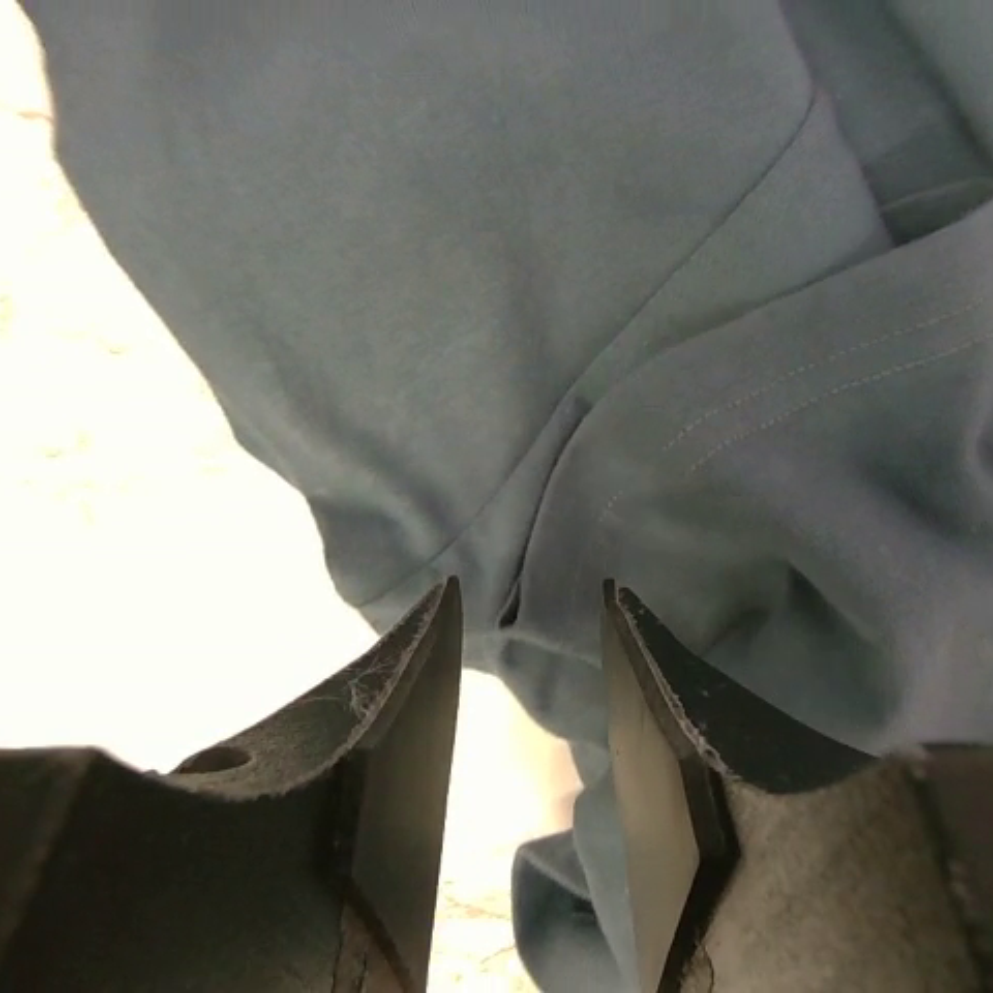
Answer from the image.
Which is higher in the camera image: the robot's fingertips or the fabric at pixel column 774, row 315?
In the camera image, the fabric at pixel column 774, row 315 appears higher than the robot's fingertips.
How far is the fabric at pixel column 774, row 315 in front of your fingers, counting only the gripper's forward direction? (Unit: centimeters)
Looking down the gripper's axis, the fingertips are behind the fabric at pixel column 774, row 315 by 3.8 centimeters.
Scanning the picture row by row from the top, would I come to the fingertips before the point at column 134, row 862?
Yes.
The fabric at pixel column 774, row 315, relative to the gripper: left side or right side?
With the gripper as reference, the fabric at pixel column 774, row 315 sits to the right.
